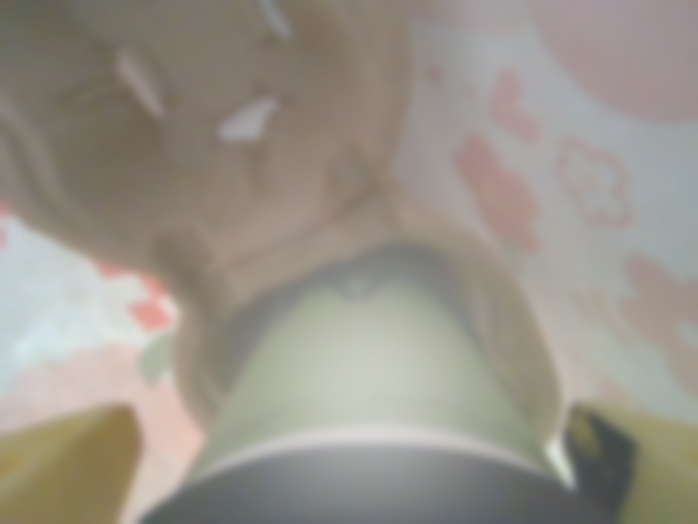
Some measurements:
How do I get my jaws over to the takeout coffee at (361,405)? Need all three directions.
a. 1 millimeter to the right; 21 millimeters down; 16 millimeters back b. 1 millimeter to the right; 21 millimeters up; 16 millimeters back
b
